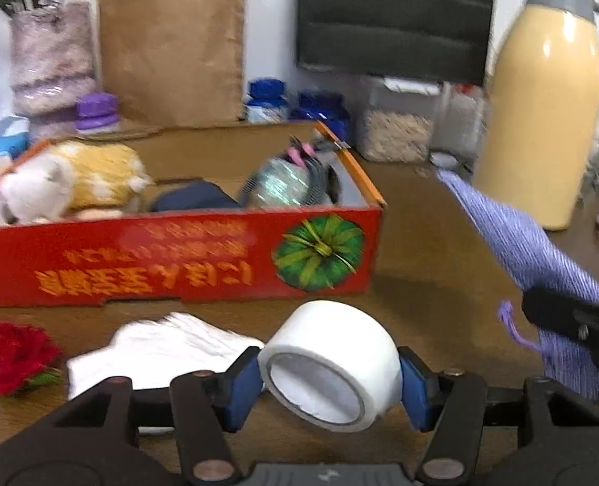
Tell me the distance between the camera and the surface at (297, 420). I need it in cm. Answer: 18
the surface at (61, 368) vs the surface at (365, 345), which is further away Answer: surface at (61, 368)
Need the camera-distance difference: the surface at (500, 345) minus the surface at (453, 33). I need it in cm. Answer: -20
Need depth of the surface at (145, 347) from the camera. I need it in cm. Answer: 21
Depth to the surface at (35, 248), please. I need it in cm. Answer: 21
